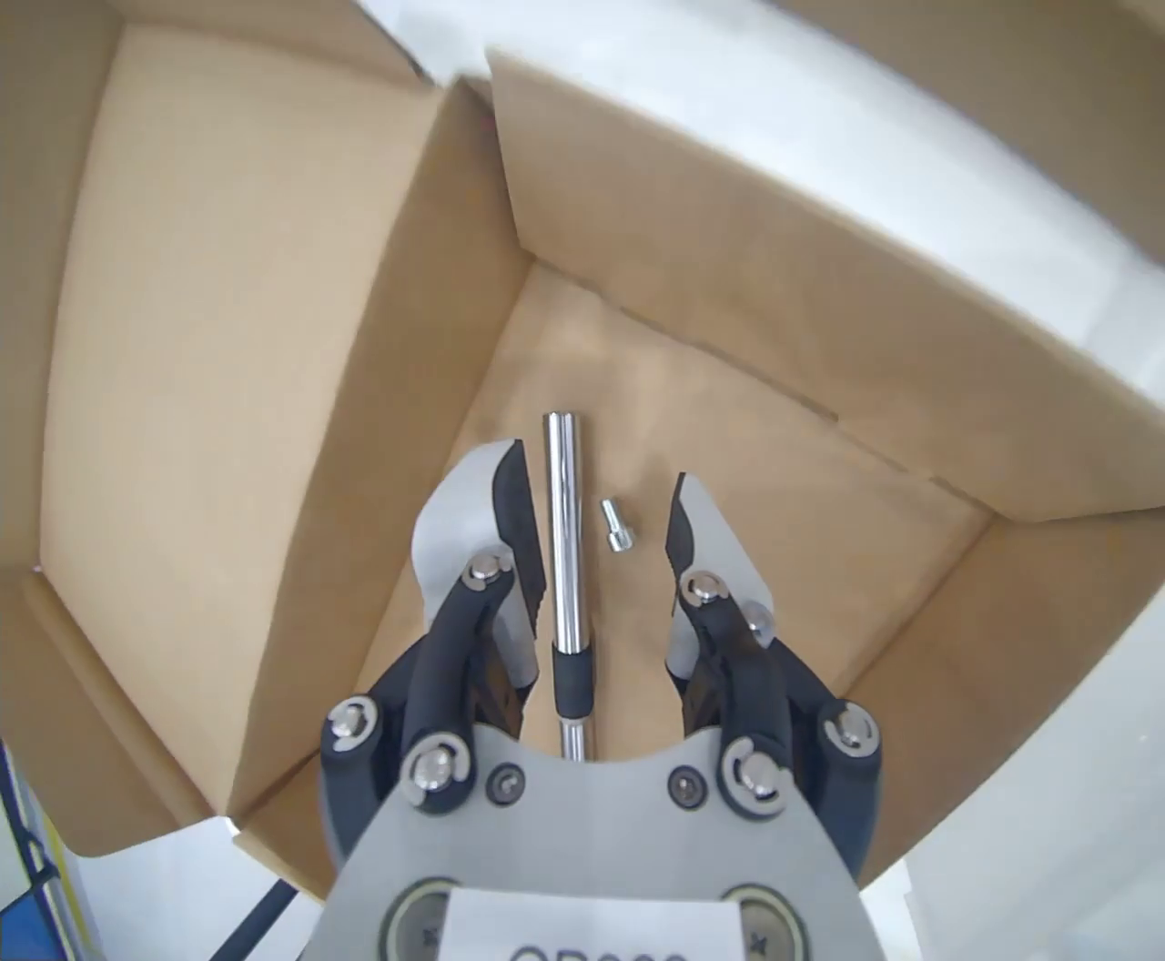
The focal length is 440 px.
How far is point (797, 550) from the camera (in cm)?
17.4
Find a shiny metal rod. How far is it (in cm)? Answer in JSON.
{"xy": [564, 489], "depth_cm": 17.6}
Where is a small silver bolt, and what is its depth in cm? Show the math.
Pixel: (621, 539)
Opposite edges: (613, 499), (623, 551)
Span in pixels = sqrt((623 - 613)^2 + (551 - 499)^2) = 53 px
Real span: about 2.1 cm
Depth = focal length * real span / span in pixels = 440 * 2.1 / 53 = 17.4 cm
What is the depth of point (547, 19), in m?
0.152
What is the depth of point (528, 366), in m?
0.175
